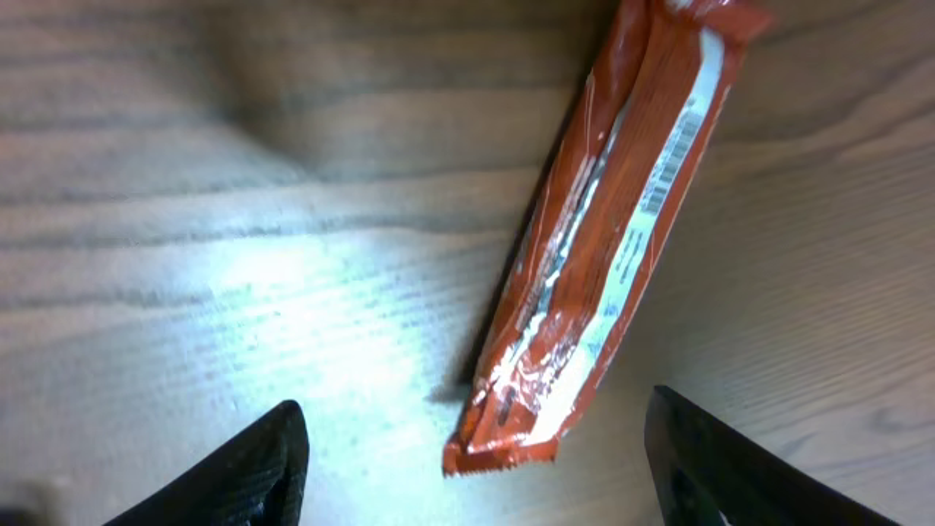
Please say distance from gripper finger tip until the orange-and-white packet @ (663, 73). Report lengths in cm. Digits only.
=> 11.6
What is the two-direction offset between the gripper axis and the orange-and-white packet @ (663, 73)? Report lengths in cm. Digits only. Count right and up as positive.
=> (5.9, 6.4)
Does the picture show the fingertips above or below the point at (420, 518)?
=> above
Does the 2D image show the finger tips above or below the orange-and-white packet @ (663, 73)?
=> below
